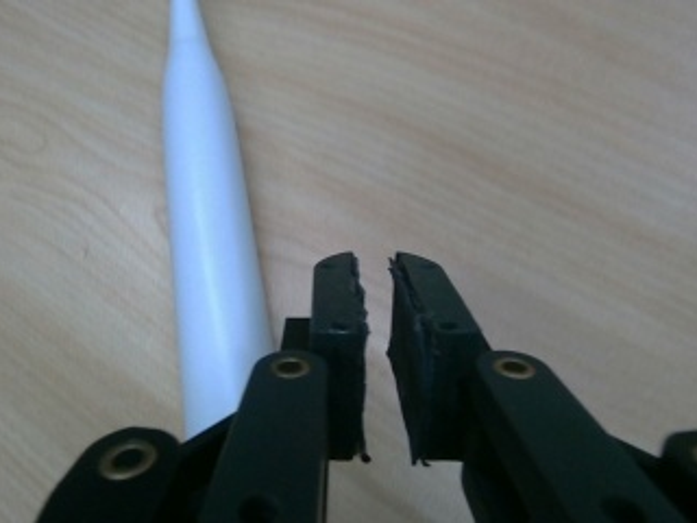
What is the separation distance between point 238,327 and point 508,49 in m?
0.155

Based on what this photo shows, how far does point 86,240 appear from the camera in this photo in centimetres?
15.5

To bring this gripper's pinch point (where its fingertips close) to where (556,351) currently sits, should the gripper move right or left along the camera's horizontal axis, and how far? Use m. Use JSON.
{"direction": "right", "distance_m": 0.057}

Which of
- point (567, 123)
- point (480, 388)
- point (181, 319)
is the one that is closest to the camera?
point (480, 388)

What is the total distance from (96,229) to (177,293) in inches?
1.68

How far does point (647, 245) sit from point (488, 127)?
6.7 cm

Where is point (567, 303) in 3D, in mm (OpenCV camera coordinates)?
(68, 13, 150)

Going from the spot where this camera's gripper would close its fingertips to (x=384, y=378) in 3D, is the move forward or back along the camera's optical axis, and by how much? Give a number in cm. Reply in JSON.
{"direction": "forward", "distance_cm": 2.5}

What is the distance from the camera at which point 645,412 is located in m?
0.137

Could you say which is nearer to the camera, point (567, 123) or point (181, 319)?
point (181, 319)

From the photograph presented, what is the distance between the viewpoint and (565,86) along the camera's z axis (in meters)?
0.186

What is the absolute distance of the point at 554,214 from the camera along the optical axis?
6.41 inches

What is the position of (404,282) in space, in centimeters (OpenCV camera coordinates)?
(1.1, 0.4, 9.2)

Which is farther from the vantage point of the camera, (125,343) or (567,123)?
(567,123)

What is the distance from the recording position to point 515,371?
0.070 metres

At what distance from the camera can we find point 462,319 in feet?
0.255

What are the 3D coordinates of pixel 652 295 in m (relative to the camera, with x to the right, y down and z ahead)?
(0.096, 0.011, 0.152)

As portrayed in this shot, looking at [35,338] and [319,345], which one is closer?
[319,345]

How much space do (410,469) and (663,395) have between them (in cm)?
7.7

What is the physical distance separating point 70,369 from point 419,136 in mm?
139

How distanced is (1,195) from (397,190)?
0.139 metres

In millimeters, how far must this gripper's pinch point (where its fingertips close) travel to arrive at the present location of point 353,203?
57

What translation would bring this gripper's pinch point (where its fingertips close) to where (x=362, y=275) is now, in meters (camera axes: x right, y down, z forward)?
(-0.001, -0.002, 0.039)

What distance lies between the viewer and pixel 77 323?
14.3cm

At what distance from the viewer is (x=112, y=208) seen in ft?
0.524

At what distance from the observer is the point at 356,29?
0.196 meters

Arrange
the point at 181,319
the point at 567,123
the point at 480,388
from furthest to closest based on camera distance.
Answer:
the point at 567,123
the point at 181,319
the point at 480,388
